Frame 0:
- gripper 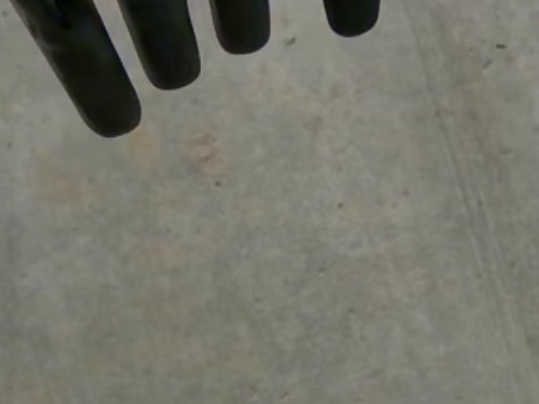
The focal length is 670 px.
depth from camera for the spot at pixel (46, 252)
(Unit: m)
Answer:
around 0.674 m
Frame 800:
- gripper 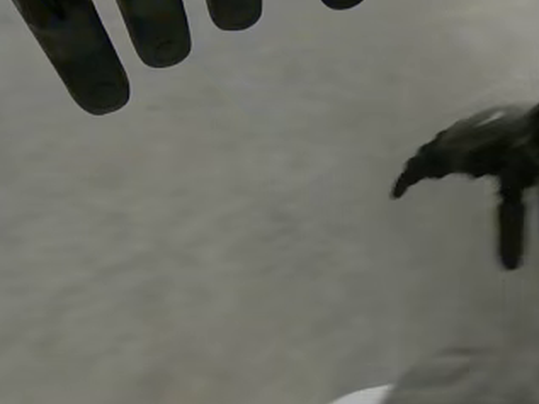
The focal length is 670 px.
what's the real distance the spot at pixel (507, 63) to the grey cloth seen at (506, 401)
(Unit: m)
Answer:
around 1.439 m
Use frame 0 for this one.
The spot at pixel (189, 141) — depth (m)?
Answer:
around 0.681 m
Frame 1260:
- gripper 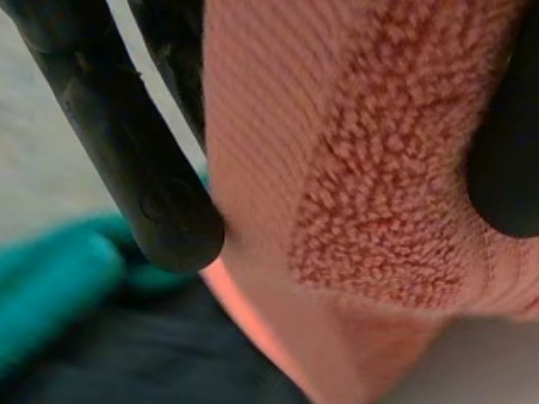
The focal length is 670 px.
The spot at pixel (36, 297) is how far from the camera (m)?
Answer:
around 0.303 m
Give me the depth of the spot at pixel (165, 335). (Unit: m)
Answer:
around 0.333 m
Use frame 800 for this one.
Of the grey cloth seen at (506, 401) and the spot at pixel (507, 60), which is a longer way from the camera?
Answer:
the spot at pixel (507, 60)
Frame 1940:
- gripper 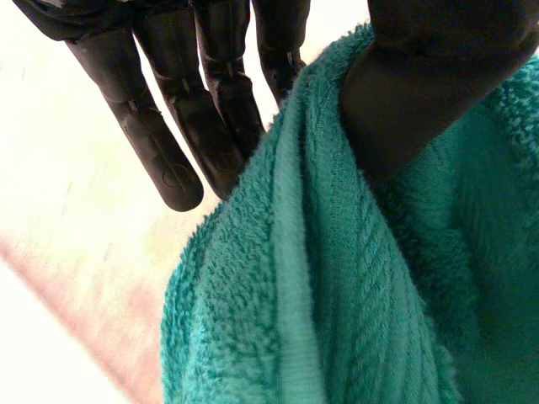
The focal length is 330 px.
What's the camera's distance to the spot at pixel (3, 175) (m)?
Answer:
around 0.509 m
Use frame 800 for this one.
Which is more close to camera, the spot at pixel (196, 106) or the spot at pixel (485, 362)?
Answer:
the spot at pixel (485, 362)
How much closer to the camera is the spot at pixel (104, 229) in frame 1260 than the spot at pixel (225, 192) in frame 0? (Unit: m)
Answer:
0.338 m
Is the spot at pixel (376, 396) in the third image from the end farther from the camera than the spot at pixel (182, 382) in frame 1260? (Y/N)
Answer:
Y
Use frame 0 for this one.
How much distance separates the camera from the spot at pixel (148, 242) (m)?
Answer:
around 0.675 m
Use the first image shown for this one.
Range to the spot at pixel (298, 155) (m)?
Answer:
around 0.681 m
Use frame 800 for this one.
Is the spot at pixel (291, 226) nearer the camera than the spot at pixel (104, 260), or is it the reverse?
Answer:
the spot at pixel (104, 260)
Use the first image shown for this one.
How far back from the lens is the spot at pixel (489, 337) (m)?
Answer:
around 0.671 m
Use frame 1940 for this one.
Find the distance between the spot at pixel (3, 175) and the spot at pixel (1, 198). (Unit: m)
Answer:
around 0.037 m
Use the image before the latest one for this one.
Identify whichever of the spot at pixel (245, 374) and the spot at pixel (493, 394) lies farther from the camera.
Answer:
the spot at pixel (245, 374)
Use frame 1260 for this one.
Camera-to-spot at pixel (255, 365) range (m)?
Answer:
around 0.323 m
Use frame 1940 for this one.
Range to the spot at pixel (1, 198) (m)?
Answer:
around 0.504 m
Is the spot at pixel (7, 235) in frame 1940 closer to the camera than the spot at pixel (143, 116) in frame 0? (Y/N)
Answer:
Y
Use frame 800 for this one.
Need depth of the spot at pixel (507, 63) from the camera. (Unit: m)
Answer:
around 1.761 m
